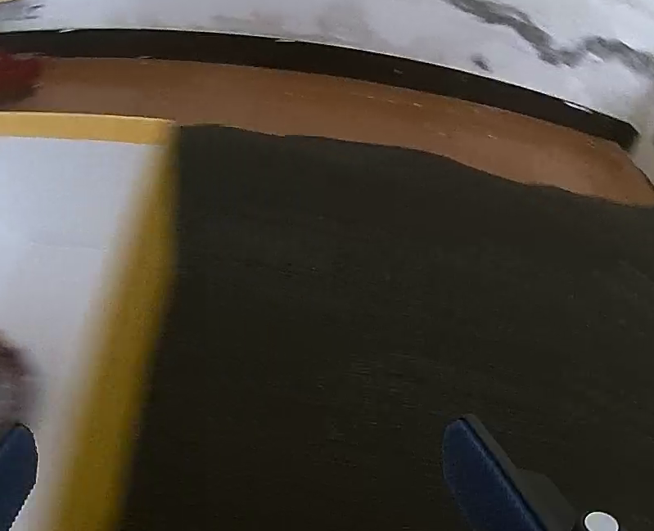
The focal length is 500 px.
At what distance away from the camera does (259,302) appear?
32.3cm

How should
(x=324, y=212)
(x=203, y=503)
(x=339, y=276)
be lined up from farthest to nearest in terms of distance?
1. (x=324, y=212)
2. (x=339, y=276)
3. (x=203, y=503)

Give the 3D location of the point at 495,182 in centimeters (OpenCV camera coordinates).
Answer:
(17.3, -8.4, 48.6)

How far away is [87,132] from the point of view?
9.72 inches

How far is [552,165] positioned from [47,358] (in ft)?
5.186

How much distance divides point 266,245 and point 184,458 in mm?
168

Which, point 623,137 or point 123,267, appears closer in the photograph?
point 123,267

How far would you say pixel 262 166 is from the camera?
422 mm

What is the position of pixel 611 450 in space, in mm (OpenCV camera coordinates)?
(211, 127, 302)

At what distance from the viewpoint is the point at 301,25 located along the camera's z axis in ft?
4.706

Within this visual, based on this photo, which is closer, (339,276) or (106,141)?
(106,141)

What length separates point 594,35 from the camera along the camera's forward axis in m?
1.464

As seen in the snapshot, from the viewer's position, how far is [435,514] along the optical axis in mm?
251

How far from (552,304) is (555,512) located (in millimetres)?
340

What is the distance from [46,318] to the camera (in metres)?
0.273

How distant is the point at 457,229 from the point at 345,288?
0.131m

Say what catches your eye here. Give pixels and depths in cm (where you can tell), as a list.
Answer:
- yellow box [142,272]
- dark mat [398,323]: 33.7 cm

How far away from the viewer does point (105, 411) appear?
19.8cm
